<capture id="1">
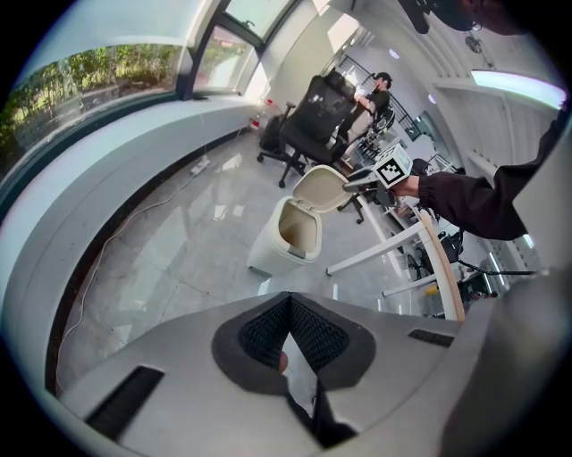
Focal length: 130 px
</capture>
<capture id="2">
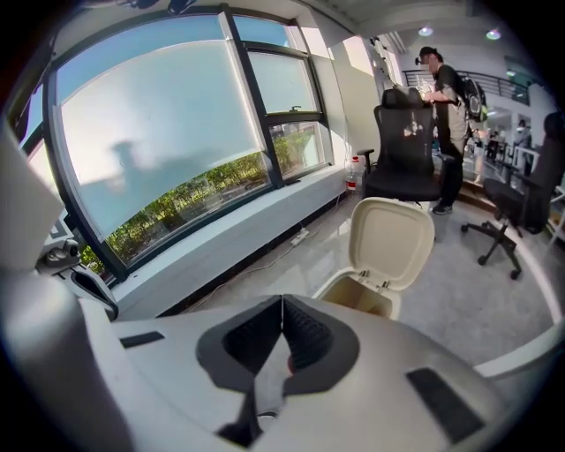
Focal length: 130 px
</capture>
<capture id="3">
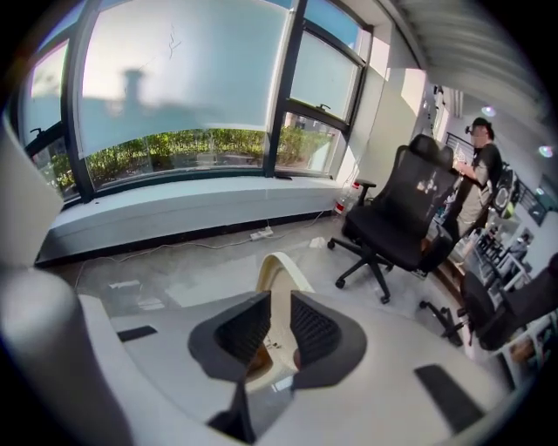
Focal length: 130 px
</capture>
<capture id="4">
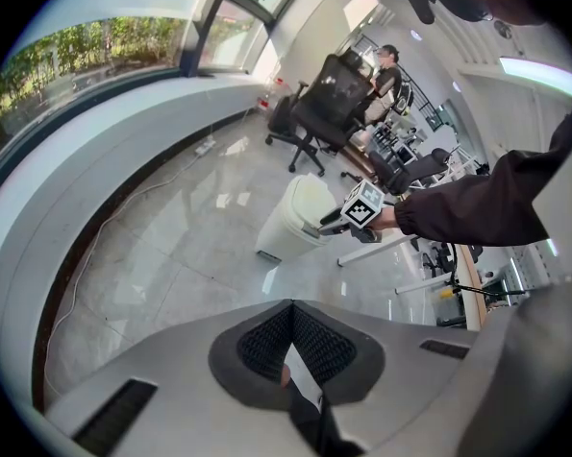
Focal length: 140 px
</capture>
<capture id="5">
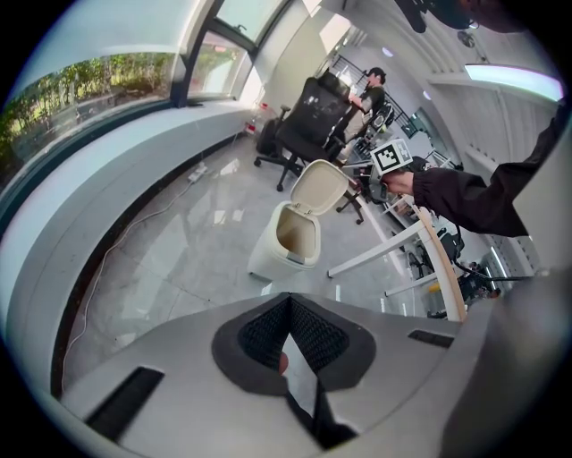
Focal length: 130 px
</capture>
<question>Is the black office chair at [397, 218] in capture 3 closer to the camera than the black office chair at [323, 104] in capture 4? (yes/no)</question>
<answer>Yes.</answer>
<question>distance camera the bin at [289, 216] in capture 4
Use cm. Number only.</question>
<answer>44.1</answer>
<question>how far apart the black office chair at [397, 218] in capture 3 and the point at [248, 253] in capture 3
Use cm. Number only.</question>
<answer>112.2</answer>
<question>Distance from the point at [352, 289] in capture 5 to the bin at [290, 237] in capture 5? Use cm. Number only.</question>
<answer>76.6</answer>
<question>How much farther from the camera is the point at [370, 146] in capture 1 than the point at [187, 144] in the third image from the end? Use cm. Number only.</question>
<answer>340.0</answer>
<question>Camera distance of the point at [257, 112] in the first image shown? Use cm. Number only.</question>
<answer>121.0</answer>
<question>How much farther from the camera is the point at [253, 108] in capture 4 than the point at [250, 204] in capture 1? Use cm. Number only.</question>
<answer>38.7</answer>
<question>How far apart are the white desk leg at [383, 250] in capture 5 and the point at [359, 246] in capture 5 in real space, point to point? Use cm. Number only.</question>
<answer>81.5</answer>
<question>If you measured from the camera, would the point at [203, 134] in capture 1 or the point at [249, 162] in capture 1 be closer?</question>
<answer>point at [203, 134] in capture 1</answer>
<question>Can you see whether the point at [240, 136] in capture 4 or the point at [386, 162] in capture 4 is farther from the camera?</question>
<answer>point at [386, 162] in capture 4</answer>
